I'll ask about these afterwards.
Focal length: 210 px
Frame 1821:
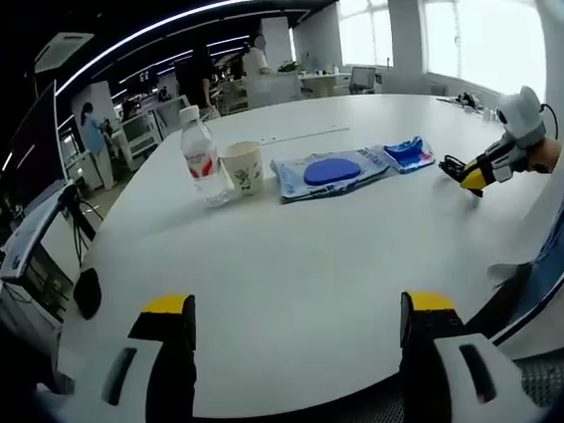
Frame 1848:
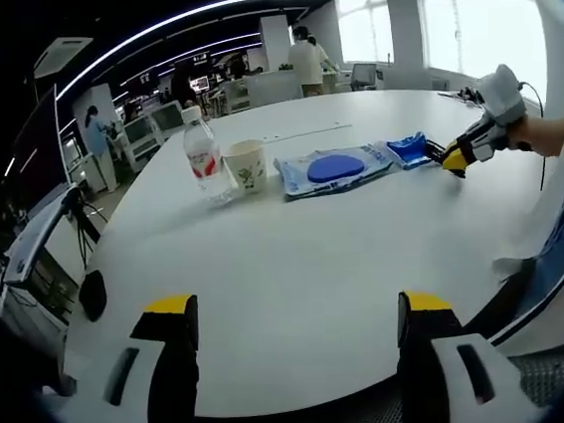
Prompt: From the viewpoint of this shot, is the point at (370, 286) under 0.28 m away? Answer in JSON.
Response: {"value": true}

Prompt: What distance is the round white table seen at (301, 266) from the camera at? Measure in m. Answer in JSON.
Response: {"value_m": 0.240}

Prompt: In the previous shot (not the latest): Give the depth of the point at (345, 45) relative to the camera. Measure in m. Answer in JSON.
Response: {"value_m": 3.326}

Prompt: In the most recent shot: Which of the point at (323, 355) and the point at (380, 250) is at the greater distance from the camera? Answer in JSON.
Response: {"value": "point at (380, 250)"}

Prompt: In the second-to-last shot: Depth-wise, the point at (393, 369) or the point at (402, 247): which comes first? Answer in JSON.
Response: {"value": "point at (393, 369)"}

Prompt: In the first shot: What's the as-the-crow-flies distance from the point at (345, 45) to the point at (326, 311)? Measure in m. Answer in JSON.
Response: {"value_m": 4.995}

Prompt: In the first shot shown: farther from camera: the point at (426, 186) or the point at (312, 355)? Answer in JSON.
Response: {"value": "point at (426, 186)"}

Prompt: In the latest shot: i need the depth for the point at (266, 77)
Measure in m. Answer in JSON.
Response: {"value_m": 1.486}

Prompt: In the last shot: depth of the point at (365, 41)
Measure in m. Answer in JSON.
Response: {"value_m": 2.716}

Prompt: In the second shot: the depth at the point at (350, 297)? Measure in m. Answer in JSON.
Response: {"value_m": 0.196}

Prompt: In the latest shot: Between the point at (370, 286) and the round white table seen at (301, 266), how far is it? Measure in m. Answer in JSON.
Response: {"value_m": 0.082}

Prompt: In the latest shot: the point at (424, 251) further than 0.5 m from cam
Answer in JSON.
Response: {"value": false}

